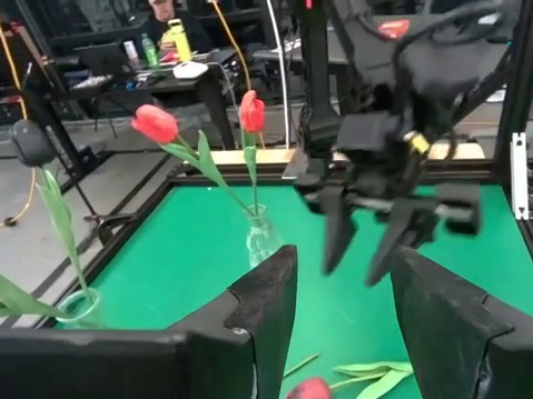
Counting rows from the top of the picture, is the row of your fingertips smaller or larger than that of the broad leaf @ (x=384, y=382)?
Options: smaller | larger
smaller
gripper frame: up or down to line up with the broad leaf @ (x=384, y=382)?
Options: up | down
down
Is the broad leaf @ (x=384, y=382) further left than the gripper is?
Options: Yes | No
No
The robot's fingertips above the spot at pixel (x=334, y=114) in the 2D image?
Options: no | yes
no
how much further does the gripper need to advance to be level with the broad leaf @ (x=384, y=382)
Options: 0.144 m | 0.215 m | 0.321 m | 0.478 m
0.215 m
